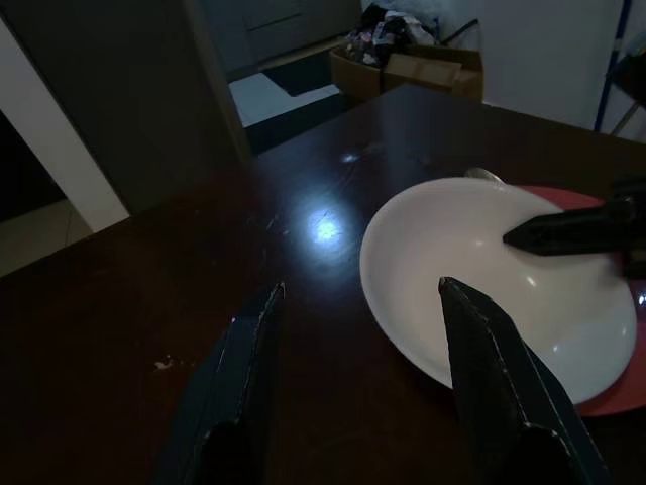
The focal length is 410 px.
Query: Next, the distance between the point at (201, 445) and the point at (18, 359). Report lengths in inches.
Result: That's roughly 15.2 inches.
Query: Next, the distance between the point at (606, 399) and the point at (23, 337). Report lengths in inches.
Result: That's roughly 17.7 inches.
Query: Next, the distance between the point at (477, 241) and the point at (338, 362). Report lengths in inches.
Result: That's roughly 5.6 inches.
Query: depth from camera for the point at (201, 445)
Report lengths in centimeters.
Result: 6.2 centimeters.
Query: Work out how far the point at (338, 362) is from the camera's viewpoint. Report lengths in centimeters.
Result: Approximately 28.9 centimeters.
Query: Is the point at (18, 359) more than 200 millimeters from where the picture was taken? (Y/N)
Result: Y
